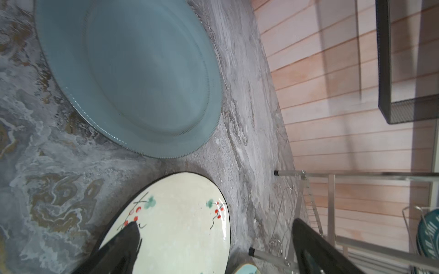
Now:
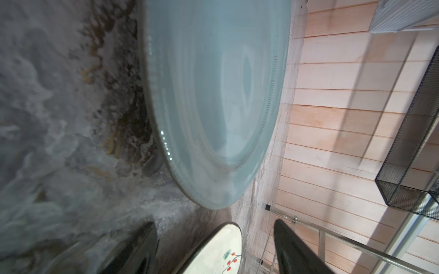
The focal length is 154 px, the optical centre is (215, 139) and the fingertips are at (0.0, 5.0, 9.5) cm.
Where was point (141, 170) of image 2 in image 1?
[94, 141]
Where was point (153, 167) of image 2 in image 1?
[102, 139]
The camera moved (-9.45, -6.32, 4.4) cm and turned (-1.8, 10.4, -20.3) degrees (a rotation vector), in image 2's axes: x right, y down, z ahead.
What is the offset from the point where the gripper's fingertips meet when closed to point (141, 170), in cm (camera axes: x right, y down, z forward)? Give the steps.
Match in image 1: (94, 141)
Lens distortion: small
Without the rotation = (94, 141) rotated by (1.8, -10.4, 20.3) degrees = (50, 81)
Parallax in x = 50 − 141 = -91 px
Pixels from centre = 50 − 215 = -165 px
Depth = (focal length × move right − pixels from centre × move ahead) ÷ parallax = (154 × (-9.45) − (-165) × 4.4) ÷ (-91) = (-1455.3 − (-726)) ÷ (-91) = -729.3 ÷ (-91) = 8.0 cm
Right of the camera = (x − centre x) × depth ÷ focal length = (141 − 215) × 8.0 ÷ 154 = -3.8 cm
Down from the camera = (y − centre y) × depth ÷ focal length = (170 − 139) × 8.0 ÷ 154 = 1.6 cm
From the fingertips = (right, down, depth) − fingertips = (-3.8, 1.6, 8.0) − (0.0, 5.0, 9.5) = (-3.8, -3.4, -1.5) cm
Is that point where the fingertips would close? no
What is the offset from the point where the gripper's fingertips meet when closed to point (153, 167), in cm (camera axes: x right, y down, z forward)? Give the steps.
Match in image 1: (102, 139)
Lens distortion: small
Without the rotation = (102, 139) rotated by (1.8, -10.4, 20.3) degrees = (61, 82)
Parallax in x = 61 − 153 = -92 px
Pixels from centre = 61 − 215 = -154 px
Depth = (focal length × move right − pixels from centre × move ahead) ÷ parallax = (154 × (-9.45) − (-154) × 4.4) ÷ (-92) = (-1455.3 − (-677.6)) ÷ (-92) = -777.7 ÷ (-92) = 8.5 cm
Right of the camera = (x − centre x) × depth ÷ focal length = (153 − 215) × 8.5 ÷ 154 = -3.4 cm
Down from the camera = (y − centre y) × depth ÷ focal length = (167 − 139) × 8.5 ÷ 154 = 1.5 cm
From the fingertips = (right, down, depth) − fingertips = (-3.4, 1.5, 8.5) − (0.0, 5.0, 9.5) = (-3.4, -3.5, -1.0) cm
Is that point where the fingertips would close? no
